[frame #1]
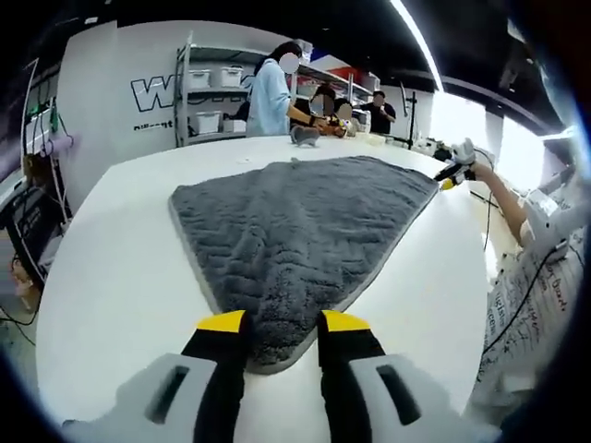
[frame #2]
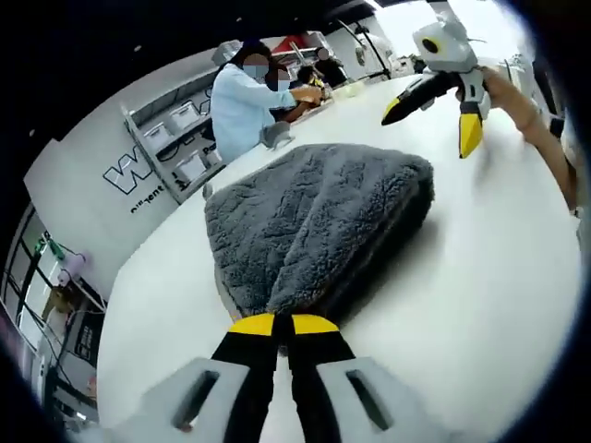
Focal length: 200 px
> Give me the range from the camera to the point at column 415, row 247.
13.0 centimeters or so.
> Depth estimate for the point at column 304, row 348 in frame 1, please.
Approximately 10.3 centimeters.
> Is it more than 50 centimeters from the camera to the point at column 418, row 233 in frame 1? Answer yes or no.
no
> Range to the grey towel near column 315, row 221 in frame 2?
Its depth is about 12.4 centimeters.
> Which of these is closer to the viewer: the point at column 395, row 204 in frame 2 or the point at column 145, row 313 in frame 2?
The point at column 395, row 204 in frame 2 is closer.
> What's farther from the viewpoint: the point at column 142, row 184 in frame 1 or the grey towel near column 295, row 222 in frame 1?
The point at column 142, row 184 in frame 1 lies farther out.
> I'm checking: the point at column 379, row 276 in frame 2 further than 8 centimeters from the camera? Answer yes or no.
yes
